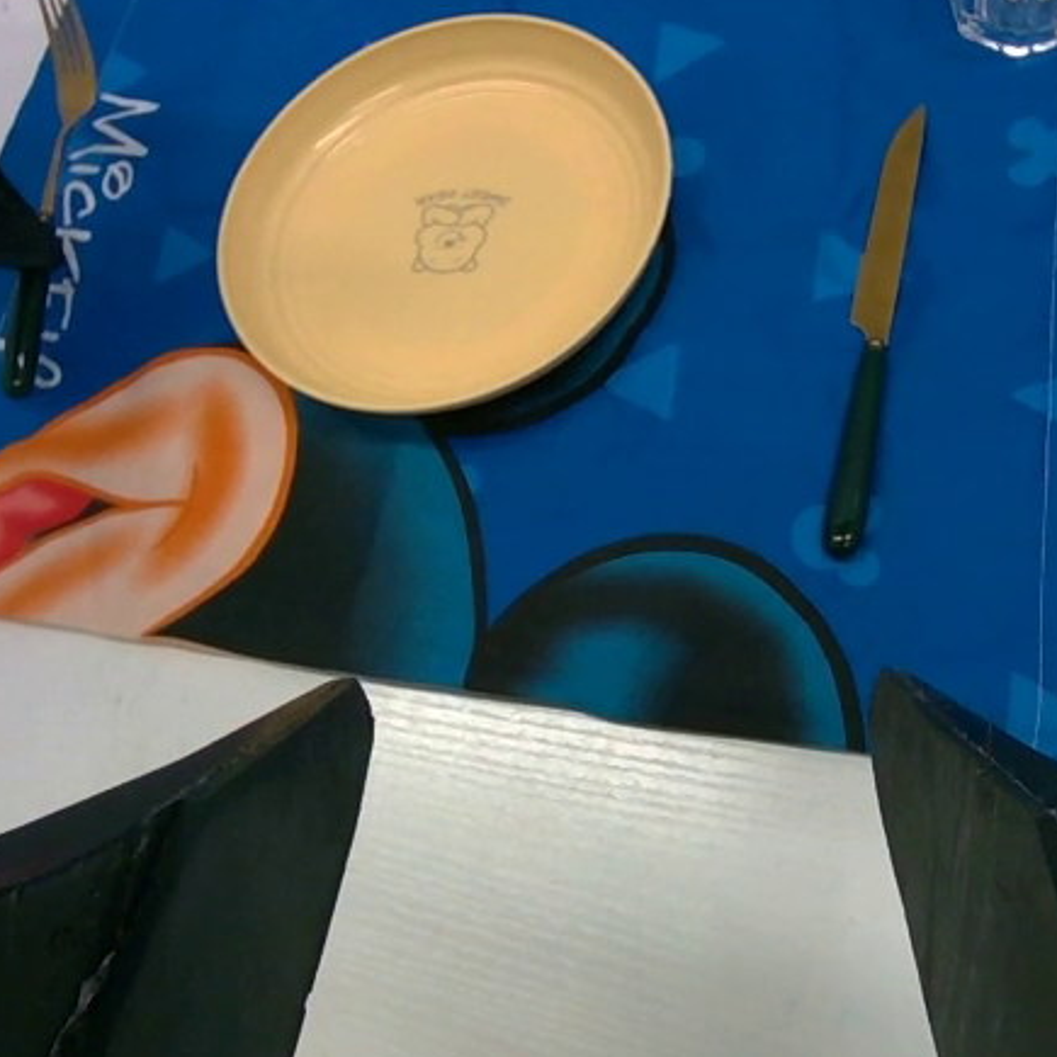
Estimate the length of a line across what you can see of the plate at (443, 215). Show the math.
True size ≈ 19.6 cm
Opposite edges: (230, 313), (661, 117)
Size in the image = √((661 - 230)² + (313 - 117)²) = 473 px
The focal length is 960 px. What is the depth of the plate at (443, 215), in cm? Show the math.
Distance = focal length × true size / size in the image = 960 × 19.6 / 473 = 39.8 cm
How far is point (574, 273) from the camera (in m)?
0.396
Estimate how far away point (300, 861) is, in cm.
11.9
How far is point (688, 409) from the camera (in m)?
0.369
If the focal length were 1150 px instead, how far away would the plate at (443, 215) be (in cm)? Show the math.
Distance = focal length × true size / size in the image = 1150 × 19.6 / 473 = 47.7 cm
